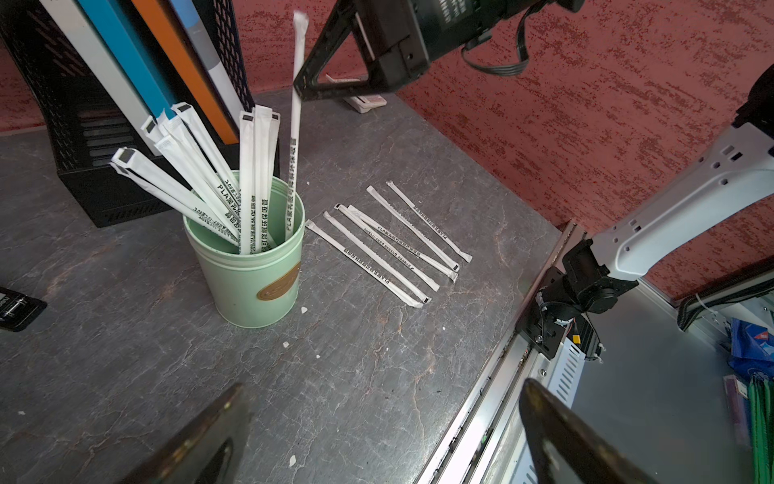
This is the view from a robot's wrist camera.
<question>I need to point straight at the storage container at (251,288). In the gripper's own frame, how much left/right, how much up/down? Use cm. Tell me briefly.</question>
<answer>Go 13.4 centimetres left and 7.8 centimetres down.</answer>
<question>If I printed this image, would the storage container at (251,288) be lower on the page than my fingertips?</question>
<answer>No.</answer>
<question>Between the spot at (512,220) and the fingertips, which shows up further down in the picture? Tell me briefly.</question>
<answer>In the picture, the fingertips appear further down.</answer>
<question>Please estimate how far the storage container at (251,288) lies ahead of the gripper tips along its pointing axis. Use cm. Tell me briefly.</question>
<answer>16.3 centimetres forward.</answer>
